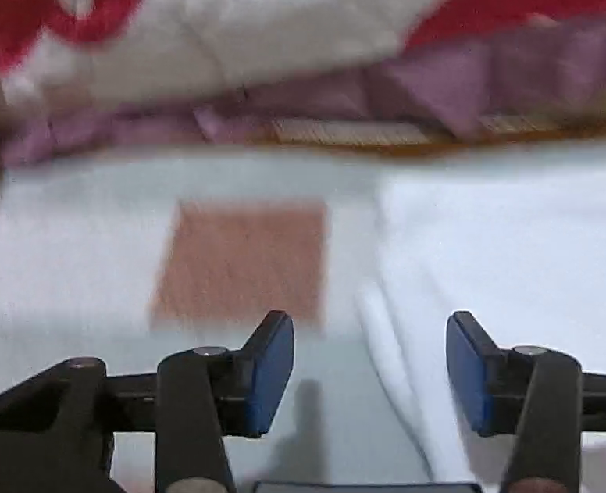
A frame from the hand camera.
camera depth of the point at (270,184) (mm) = 254
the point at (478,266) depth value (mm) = 199
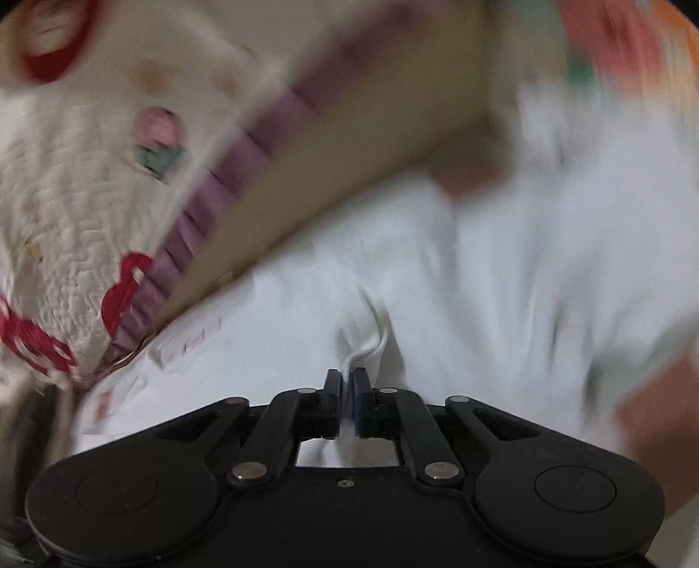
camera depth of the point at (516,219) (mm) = 214
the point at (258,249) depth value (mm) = 381
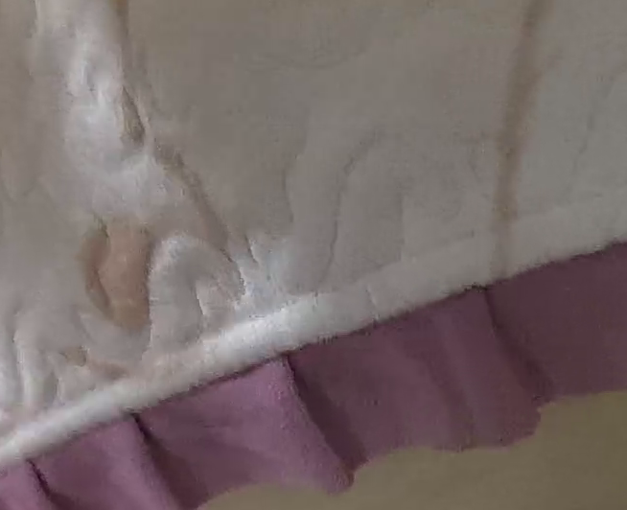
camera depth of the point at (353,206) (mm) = 176
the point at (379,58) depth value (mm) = 161
